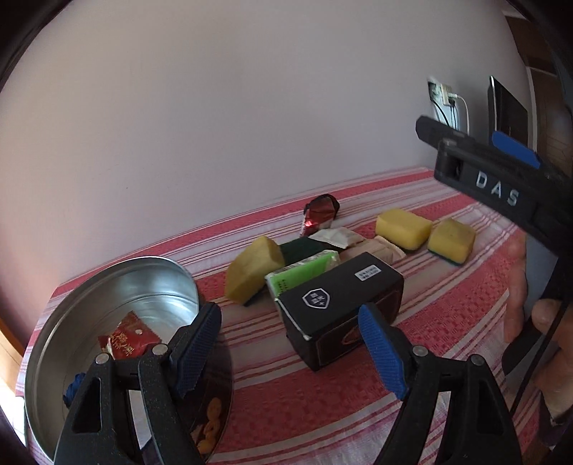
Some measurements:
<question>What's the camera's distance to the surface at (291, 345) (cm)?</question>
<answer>18.5 centimetres</answer>
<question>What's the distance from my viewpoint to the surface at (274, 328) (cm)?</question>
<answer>20.4 centimetres</answer>
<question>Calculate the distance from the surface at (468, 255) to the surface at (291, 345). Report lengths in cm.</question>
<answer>23.7 centimetres</answer>
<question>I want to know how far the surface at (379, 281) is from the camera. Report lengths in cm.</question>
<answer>15.6 centimetres</answer>
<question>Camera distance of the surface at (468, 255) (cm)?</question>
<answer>20.6 centimetres</answer>
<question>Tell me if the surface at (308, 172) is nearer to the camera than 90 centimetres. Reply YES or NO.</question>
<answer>YES</answer>
